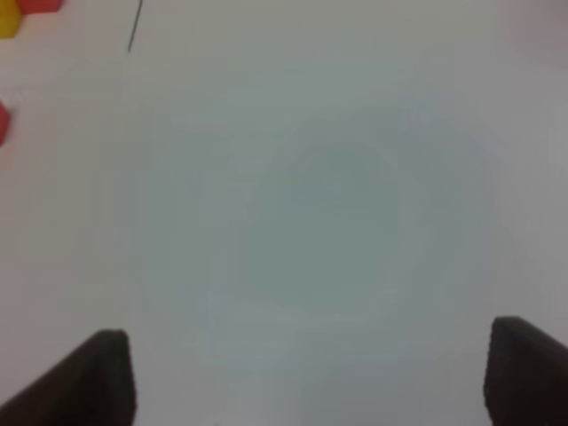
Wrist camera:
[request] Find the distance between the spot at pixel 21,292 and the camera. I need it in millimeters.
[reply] I'd say 319 mm.
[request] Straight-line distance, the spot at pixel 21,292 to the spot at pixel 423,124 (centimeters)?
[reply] About 27.6 cm.
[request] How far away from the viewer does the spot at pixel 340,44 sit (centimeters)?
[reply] 42.6 cm, roughly.
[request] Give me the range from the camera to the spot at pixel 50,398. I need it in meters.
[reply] About 0.088 m.
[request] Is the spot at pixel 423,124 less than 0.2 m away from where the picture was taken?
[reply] no
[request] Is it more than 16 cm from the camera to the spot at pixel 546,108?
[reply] yes
